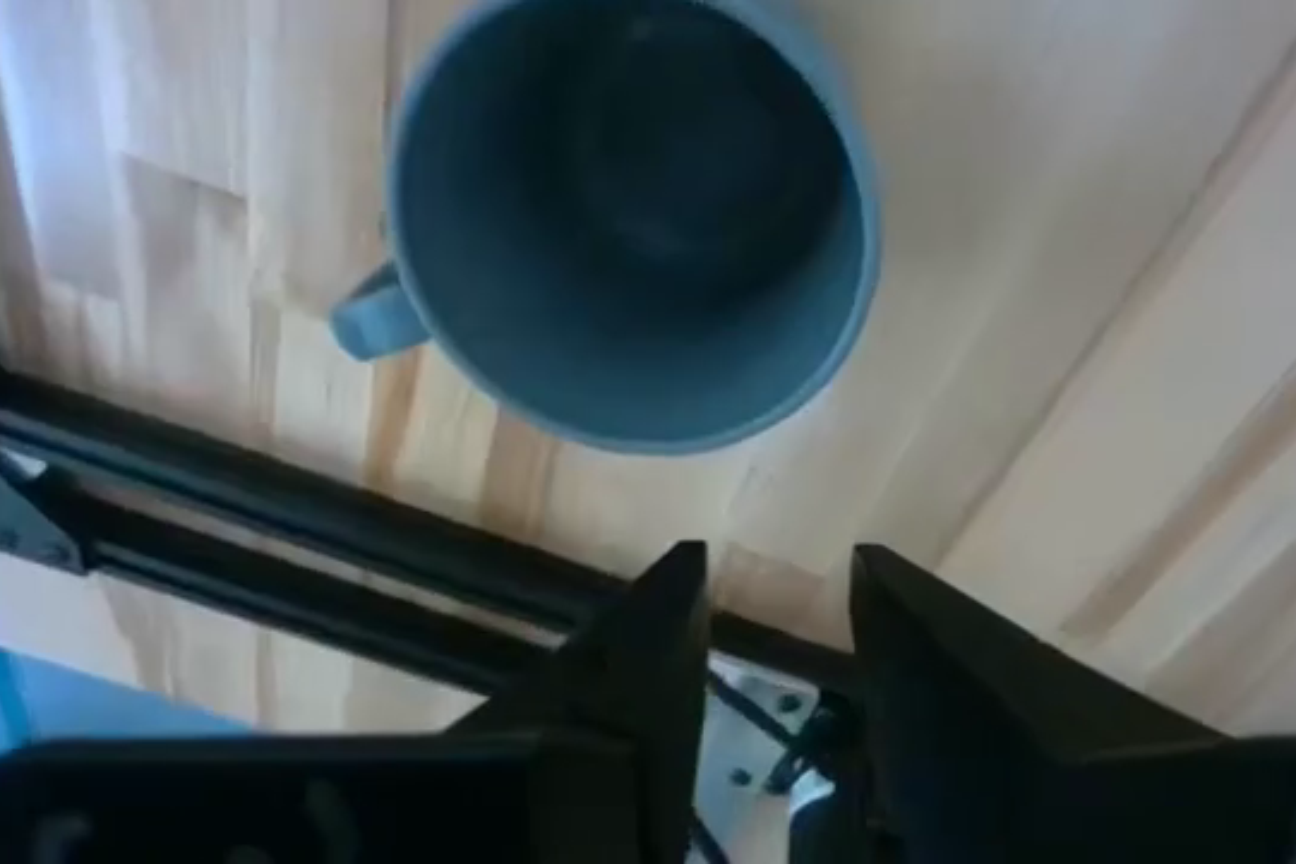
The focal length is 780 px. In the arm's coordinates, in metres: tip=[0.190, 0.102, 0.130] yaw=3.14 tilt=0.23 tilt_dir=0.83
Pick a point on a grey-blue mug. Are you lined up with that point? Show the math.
Grey-blue mug: pixel (637, 195)
Where the gripper would land: (820, 274)
Offset right in the picture ≈ -0.052 m
Offset up in the picture ≈ 0.023 m
Picture right, in the arm's axes = (cos(yaw), sin(yaw)) = (cos(3.14), sin(3.14)) = (-1.000, 0.002)
Picture up, in the arm's axes = (-sin(yaw), cos(yaw)) = (-0.002, -1.000)
Move = offset right × picture right + offset up × picture up = -0.052 × (-1.000, 0.002) + 0.023 × (-0.002, -1.000) = (0.052, -0.023) m
Target = tip + move = (0.190, 0.102) + (0.052, -0.023) = (0.242, 0.079) m
Length of the move = √(0.052² + (-0.023)²) = 0.057 m
Lined up (within 0.02 m)? 0.057 ≥ 0.02, so no
